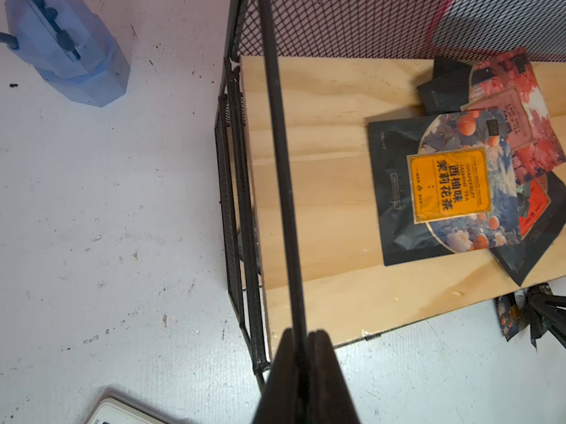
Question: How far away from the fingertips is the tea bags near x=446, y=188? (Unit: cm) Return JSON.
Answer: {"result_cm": 13.8}

